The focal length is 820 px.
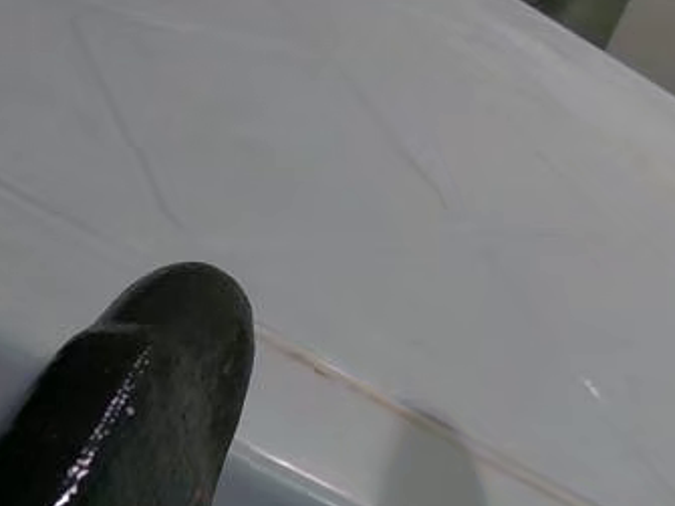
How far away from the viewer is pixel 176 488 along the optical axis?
80 mm

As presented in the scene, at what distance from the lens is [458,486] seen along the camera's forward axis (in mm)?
164

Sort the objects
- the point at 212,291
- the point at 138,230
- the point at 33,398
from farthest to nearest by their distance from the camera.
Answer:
the point at 138,230
the point at 212,291
the point at 33,398

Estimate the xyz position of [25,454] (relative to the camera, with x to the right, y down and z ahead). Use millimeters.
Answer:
(-23, 15, 65)

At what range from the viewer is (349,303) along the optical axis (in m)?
0.20

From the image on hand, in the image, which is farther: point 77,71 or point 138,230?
point 77,71

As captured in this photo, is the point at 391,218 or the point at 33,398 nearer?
the point at 33,398

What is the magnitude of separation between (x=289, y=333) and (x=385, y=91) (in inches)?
7.67

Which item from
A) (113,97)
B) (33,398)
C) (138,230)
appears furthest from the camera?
(113,97)

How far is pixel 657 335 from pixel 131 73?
0.20 m

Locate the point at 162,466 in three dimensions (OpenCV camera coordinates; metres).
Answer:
(-0.016, 0.019, 0.076)

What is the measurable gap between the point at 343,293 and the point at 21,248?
74 millimetres

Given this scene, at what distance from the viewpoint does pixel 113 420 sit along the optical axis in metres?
0.07

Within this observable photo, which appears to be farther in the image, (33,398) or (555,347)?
(555,347)

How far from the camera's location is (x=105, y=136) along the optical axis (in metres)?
0.21

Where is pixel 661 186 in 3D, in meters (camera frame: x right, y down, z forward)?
(0.195, -0.040, 0.464)

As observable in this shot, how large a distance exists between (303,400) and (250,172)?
8.6 cm

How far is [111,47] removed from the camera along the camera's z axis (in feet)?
0.83

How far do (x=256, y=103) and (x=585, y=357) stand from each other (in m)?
0.13

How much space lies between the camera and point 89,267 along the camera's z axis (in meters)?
0.17

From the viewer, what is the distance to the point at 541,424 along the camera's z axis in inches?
7.74

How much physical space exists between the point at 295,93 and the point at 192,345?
22.3 cm

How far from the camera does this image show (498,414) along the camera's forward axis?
0.628 ft
